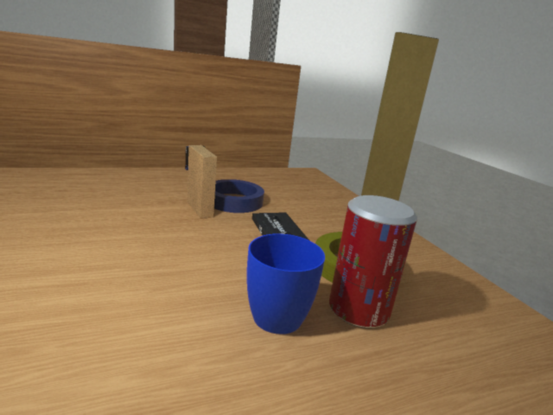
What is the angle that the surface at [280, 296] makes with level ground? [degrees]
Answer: 86 deg
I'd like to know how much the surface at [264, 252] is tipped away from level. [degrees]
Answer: 88 deg
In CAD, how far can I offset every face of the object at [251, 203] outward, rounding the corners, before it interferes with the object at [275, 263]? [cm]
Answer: 23.1 cm
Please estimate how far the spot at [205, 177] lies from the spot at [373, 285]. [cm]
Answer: 30.4 cm
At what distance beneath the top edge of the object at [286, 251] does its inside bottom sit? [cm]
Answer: 7.1 cm
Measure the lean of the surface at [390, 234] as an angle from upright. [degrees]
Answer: 0 deg
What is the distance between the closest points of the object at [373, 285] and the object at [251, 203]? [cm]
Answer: 24.1 cm
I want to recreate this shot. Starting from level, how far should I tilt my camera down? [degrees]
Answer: 22 deg
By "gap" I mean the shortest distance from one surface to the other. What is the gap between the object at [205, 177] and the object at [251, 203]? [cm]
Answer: 0.8 cm
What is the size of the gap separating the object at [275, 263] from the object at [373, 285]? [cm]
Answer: 2.3 cm
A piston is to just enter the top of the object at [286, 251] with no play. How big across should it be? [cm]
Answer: 6.9 cm
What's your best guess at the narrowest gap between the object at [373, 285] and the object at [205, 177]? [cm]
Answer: 24.4 cm
